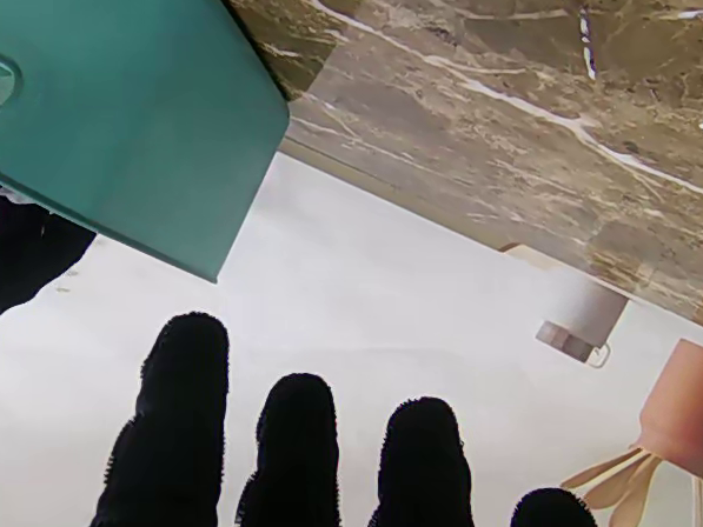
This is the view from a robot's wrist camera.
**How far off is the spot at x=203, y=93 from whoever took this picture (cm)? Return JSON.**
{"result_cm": 36.9}

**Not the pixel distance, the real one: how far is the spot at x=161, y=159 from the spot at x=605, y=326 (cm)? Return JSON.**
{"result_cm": 43.7}

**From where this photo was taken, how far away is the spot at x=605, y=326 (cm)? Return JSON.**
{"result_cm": 61.9}

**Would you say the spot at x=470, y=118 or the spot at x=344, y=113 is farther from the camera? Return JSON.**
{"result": "spot at x=344, y=113"}

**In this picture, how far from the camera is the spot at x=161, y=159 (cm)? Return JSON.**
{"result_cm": 35.5}

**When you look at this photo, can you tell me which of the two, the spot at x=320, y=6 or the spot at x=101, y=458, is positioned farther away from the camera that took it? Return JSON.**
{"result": "spot at x=101, y=458"}

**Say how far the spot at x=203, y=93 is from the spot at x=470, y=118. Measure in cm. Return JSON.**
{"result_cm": 14.8}

